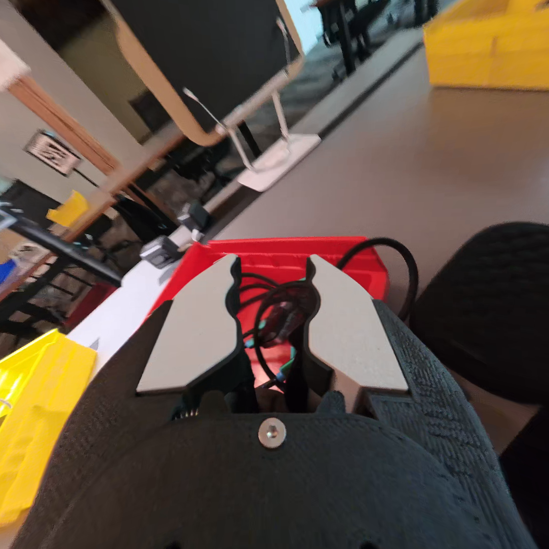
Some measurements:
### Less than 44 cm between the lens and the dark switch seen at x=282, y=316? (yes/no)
Yes

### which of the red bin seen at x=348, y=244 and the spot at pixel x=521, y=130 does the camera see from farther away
The spot at pixel x=521, y=130 is more distant.

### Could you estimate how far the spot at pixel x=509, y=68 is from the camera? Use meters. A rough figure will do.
Around 0.38 m.

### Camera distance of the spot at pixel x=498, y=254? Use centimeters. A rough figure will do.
24 cm.

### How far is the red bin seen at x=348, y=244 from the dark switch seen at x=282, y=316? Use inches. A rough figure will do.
Around 4 in, point to point.

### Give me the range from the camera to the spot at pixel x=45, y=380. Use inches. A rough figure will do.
17 in or so.

